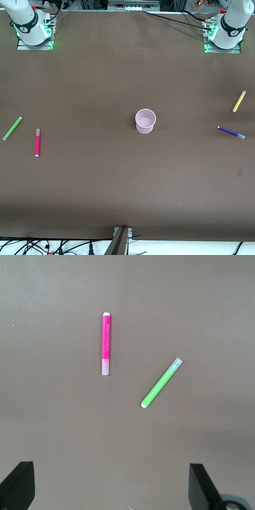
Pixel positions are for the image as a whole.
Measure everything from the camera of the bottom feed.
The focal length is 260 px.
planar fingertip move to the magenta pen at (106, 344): left 39 mm, up 75 mm
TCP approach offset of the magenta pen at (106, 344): 415 mm
